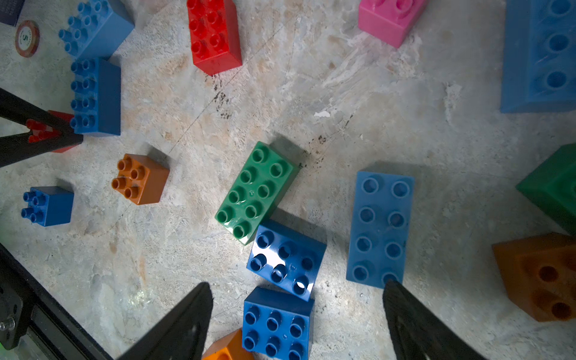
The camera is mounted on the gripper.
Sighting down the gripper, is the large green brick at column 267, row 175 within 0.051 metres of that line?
Yes.

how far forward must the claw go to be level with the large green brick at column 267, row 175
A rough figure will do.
6 centimetres.

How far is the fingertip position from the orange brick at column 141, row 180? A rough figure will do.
16 centimetres.

